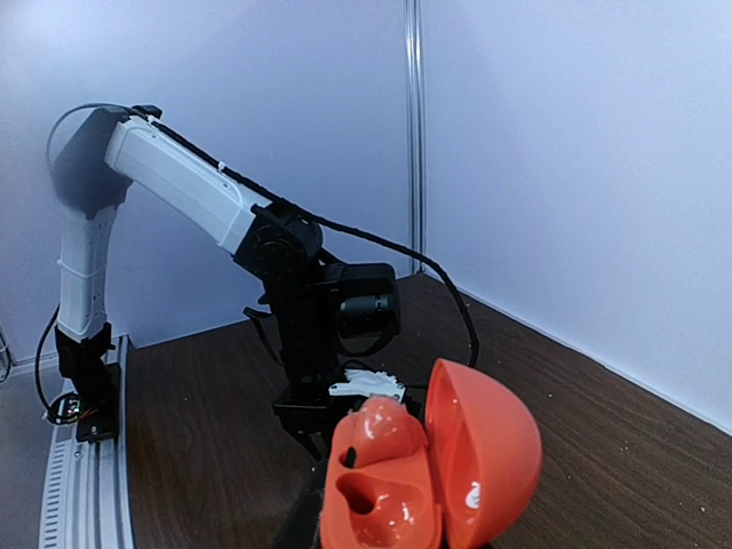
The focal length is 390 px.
Prompt: What's the depth of the spot at pixel (567, 124) in this frame, in inches?
Response: Approx. 21.8 inches

Prompt: Not the pixel distance, the real one: how far is the spot at pixel (603, 42) from the spot at pixel (567, 124), in inches?
Response: Approx. 6.0 inches

Prompt: need distance the spot at pixel (520, 331) to the spot at pixel (113, 150)
(in inches)
Response: Approx. 27.2 inches

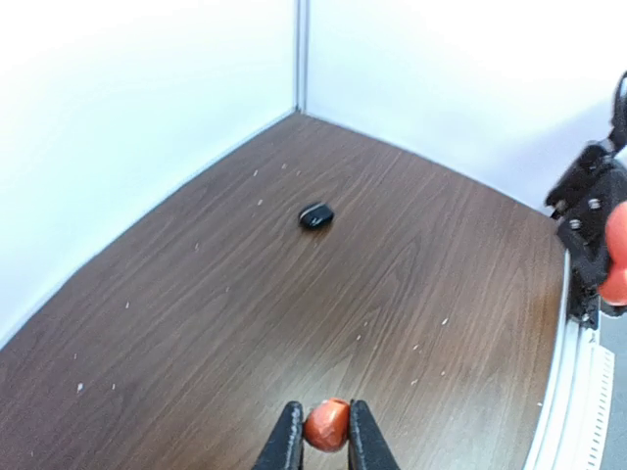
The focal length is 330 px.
Prompt: What's the depth of the spot at pixel (97, 46) in this frame, in inches?
Response: Approx. 13.5 inches

Prompt: Not the pixel distance, the real one: how far is the spot at pixel (347, 128) from the spot at pixel (553, 367), in inches?
Response: Approx. 25.7 inches

Prompt: need distance the spot at pixel (573, 205) to the spot at pixel (47, 341)
(in inches)
Response: Approx. 25.3 inches

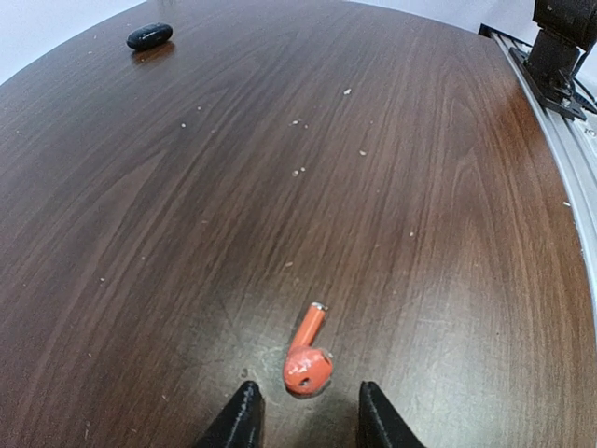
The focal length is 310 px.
Prompt: What's the depth of the spot at pixel (251, 236) in this frame, in inches?
Response: Approx. 5.5 inches

Prompt: Not the pixel distance, the real one: how far is the spot at pixel (145, 23) from the spot at pixel (302, 52), in inches?
Response: Approx. 11.7 inches

Prompt: need distance the spot at pixel (87, 147) to the spot at pixel (546, 129)
(in inches)
Response: Approx. 15.3 inches

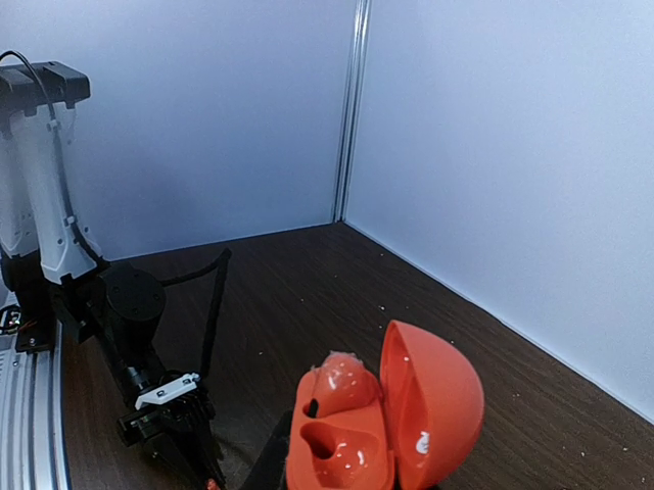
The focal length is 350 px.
Prompt: What's the depth of the spot at pixel (527, 455) in this frame, in inches?
Response: Approx. 12.9 inches

Prompt: Not the pixel distance, the real one: how far is the spot at pixel (500, 193) from the spot at pixel (81, 354), in inches?
Response: Approx. 29.3 inches

Prompt: need distance the spot at pixel (540, 133) to the spot at pixel (113, 301)
(in inches)
Response: Approx. 25.3 inches

